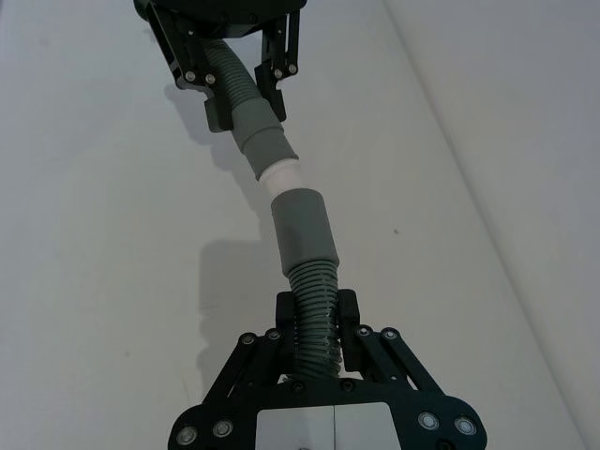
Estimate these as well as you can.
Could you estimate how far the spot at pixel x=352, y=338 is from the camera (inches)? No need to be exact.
About 6 inches
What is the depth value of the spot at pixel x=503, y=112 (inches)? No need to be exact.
About 17 inches
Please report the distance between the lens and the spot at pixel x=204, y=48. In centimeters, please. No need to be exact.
About 18 centimeters
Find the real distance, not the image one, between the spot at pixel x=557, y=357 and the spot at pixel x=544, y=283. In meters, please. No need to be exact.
About 0.08 meters
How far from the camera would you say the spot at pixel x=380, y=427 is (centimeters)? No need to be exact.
About 10 centimeters
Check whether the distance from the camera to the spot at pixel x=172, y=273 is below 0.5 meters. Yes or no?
Yes
